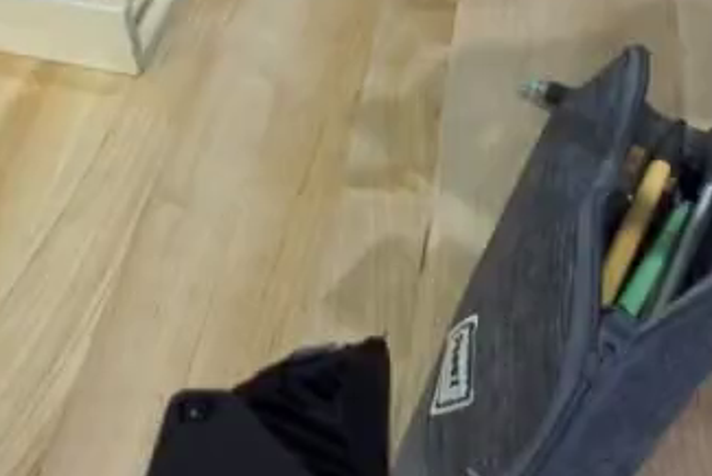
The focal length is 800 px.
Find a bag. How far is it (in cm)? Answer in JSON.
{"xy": [566, 378], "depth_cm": 25.0}
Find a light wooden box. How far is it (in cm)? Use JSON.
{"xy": [84, 18], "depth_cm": 40.8}
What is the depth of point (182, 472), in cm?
11.8
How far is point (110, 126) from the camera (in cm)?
41.3
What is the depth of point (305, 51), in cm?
45.6
